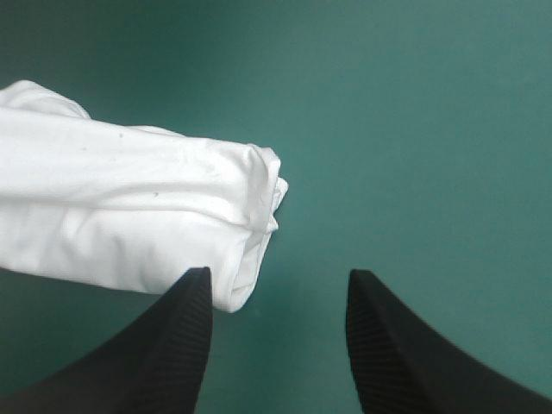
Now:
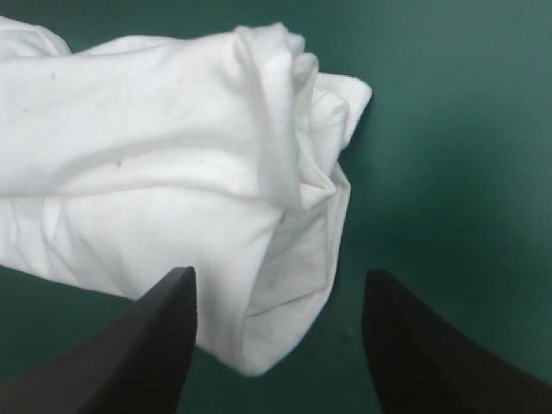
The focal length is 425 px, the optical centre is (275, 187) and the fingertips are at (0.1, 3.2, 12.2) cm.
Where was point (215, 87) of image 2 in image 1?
[235, 167]
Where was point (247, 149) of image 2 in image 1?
[238, 201]
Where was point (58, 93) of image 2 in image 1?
[122, 146]
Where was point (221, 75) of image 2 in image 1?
[239, 162]
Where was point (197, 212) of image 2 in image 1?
[205, 227]
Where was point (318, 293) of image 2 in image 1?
[248, 286]
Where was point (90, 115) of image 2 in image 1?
[152, 163]
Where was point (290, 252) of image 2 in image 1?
[241, 260]
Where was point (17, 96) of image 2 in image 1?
[78, 140]
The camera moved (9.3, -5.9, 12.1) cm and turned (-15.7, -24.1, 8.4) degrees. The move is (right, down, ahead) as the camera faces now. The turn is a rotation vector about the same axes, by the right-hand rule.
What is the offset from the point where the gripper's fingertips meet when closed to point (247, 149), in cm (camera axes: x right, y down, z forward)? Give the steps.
In image 1: (238, 201)
Lens distortion: small
Without the rotation = (238, 201) rotated by (15.7, 24.1, -8.4) degrees = (418, 70)
Parallax in x = 418 - 247 = 171 px
Pixels from centre = 418 - 275 = 143 px
Depth = (focal length * move right - pixels from centre * move ahead) / parallax = (425 * 9.3 - 143 * 12.1) / 171 = (3952.5 - 1730.3) / 171 = 2222.2 / 171 = 13.0 cm
Right of the camera = (x - centre x) * depth / focal length = (247 - 275) * 13.0 / 425 = -0.9 cm
Down from the camera = (y - centre y) * depth / focal length = (149 - 187) * 13.0 / 425 = -1.2 cm
From the fingertips = (right, down, depth) - fingertips = (-0.9, -1.2, 13.0) - (0.1, 3.2, 12.2) = (-1.0, -4.4, 0.8) cm
Between the fingers? no
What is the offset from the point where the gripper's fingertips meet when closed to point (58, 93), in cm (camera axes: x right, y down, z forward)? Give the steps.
In image 1: (122, 146)
Lens distortion: small
Without the rotation = (122, 146) rotated by (15.7, 24.1, -8.4) degrees = (291, 38)
Parallax in x = 291 - 58 = 233 px
Pixels from centre = 291 - 275 = 16 px
Depth = (focal length * move right - pixels from centre * move ahead) / parallax = (425 * 9.3 - 16 * 12.1) / 233 = (3952.5 - 193.6) / 233 = 3758.9 / 233 = 16.1 cm
Right of the camera = (x - centre x) * depth / focal length = (58 - 275) * 16.1 / 425 = -8.2 cm
Down from the camera = (y - centre y) * depth / focal length = (93 - 187) * 16.1 / 425 = -3.6 cm
From the fingertips = (right, down, depth) - fingertips = (-8.2, -3.6, 16.1) - (0.1, 3.2, 12.2) = (-8.3, -6.8, 3.9) cm
Between the fingers? no
